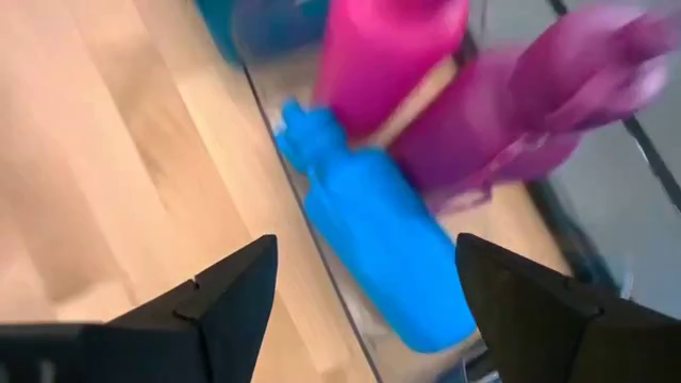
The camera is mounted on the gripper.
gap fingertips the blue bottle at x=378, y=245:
115 mm
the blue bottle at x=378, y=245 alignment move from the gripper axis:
right: 15 mm; down: 56 mm
